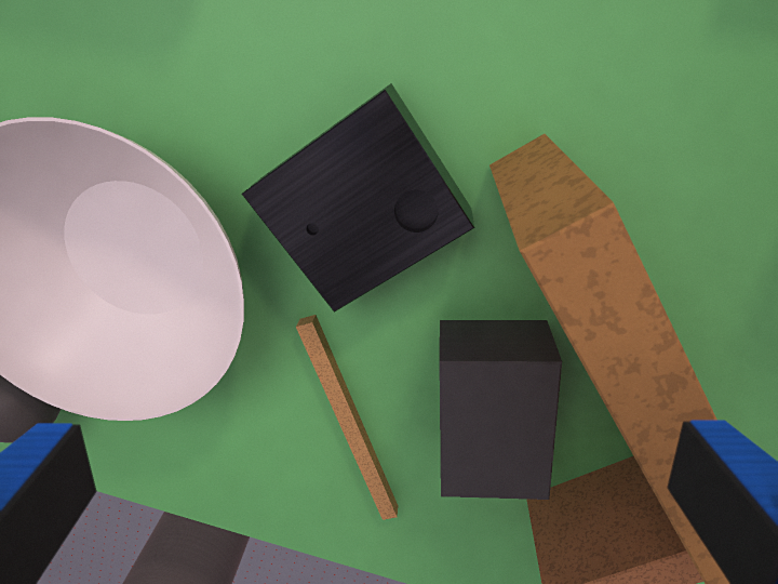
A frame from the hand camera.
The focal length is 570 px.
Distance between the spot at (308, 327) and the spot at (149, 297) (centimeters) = 7.8
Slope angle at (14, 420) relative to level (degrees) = 35
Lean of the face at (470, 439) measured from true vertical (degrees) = 90
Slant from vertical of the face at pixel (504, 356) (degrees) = 1
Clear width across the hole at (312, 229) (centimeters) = 0.5
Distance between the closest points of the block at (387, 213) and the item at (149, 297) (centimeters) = 1.3
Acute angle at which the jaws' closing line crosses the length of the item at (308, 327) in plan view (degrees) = 71
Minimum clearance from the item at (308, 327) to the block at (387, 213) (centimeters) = 2.1
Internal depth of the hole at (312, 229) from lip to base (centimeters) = 0.3
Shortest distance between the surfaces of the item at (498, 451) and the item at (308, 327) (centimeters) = 3.5
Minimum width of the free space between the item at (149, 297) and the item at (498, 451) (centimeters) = 8.0
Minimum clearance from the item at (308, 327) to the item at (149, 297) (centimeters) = 3.2
